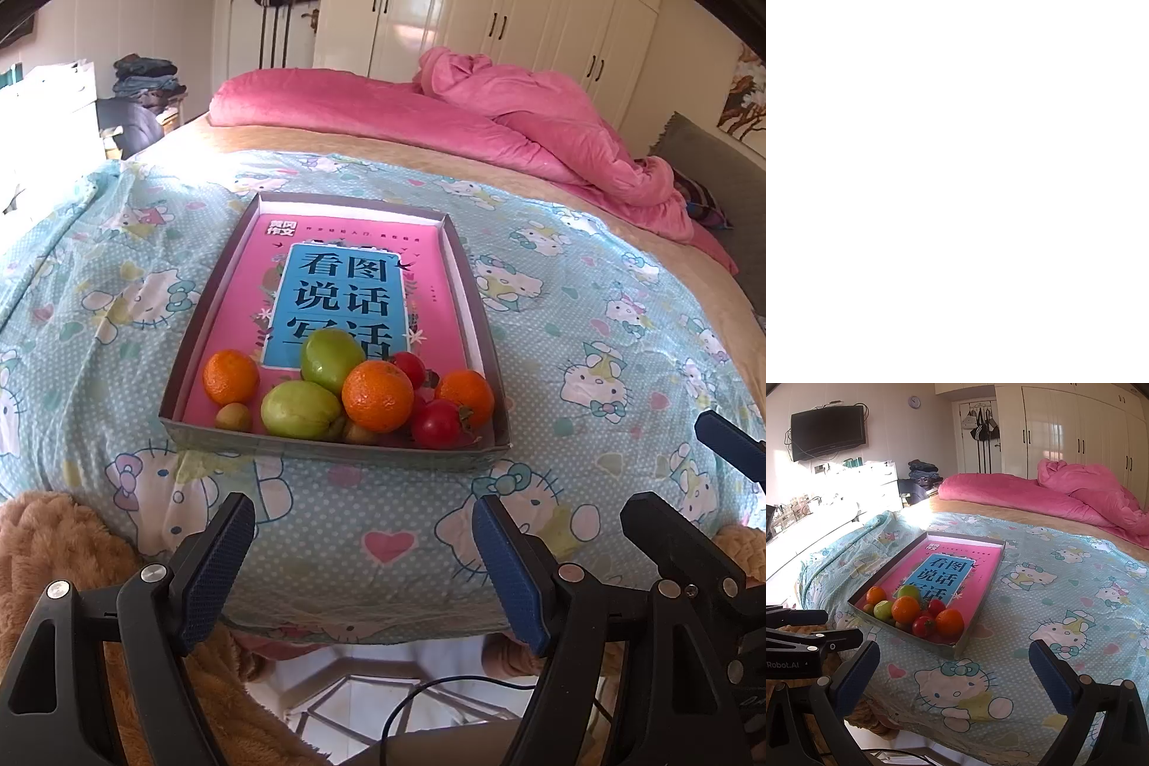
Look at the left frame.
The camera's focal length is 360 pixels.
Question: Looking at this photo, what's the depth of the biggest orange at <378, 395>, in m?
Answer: 0.195

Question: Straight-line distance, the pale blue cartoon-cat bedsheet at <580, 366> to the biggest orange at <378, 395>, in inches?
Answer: 9.7

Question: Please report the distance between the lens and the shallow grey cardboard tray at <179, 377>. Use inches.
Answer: 8.4

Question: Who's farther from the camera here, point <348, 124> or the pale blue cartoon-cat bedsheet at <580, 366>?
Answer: point <348, 124>

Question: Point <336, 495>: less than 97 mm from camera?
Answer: no

